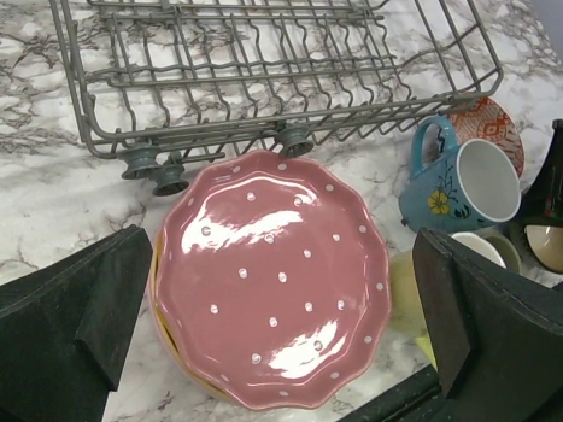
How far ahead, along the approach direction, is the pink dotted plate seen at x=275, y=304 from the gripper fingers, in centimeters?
7.9 cm forward.
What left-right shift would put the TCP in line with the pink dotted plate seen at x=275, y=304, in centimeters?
Best guess: 1.4 cm to the left.
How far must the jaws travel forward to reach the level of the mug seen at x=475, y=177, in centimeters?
22.3 cm or so.
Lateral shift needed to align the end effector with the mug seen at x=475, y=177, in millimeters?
Around 180 mm to the right.
